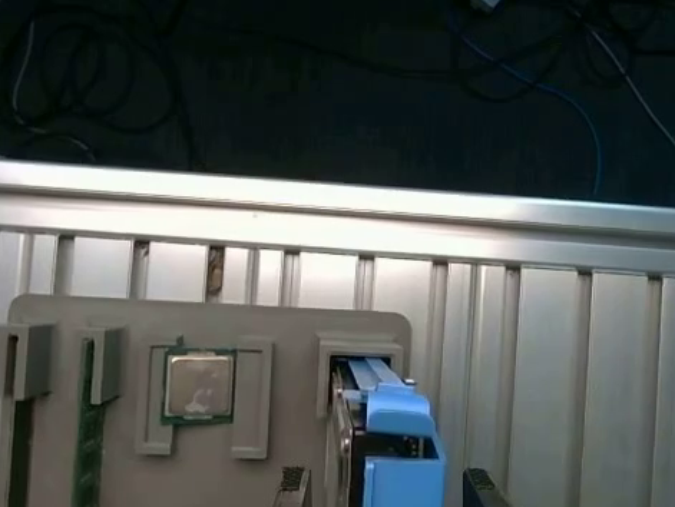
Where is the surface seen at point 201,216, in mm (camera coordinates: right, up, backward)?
(-73, 19, -307)

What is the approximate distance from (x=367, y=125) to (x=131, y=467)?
96.2 centimetres

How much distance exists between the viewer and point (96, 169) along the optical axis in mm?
305

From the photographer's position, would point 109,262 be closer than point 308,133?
Yes

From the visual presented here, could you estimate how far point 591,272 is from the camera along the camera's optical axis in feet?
1.00

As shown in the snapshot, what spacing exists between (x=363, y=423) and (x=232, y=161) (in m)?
1.05

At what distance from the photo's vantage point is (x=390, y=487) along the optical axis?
13.9 centimetres

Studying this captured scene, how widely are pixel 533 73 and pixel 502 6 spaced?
0.15 meters

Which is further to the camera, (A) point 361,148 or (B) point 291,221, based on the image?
(A) point 361,148

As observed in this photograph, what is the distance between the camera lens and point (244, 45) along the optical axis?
1165 mm

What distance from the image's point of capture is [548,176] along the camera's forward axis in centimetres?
116.0

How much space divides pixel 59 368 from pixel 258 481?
11.6 centimetres

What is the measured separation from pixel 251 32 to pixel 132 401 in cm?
102.5

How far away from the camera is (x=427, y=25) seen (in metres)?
1.17

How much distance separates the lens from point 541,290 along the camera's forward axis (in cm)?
30.5

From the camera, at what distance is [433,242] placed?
0.31 metres

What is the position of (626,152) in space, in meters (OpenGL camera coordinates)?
(0.603, 0.210, -1.161)

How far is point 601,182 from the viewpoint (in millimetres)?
1159

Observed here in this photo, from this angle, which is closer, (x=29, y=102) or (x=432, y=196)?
(x=432, y=196)

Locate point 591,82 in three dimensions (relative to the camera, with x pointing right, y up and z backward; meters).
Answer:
(0.529, 0.357, -1.169)

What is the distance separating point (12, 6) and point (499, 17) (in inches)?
39.30
